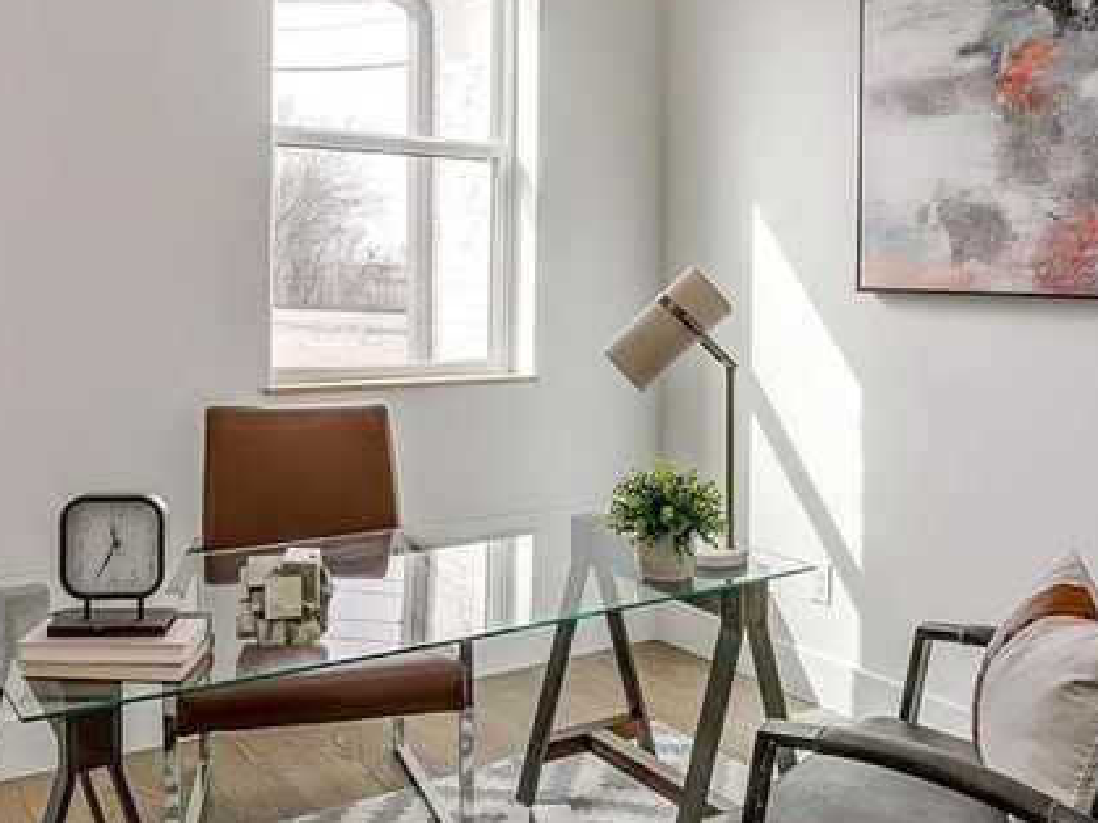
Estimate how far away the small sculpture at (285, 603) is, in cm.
207.0
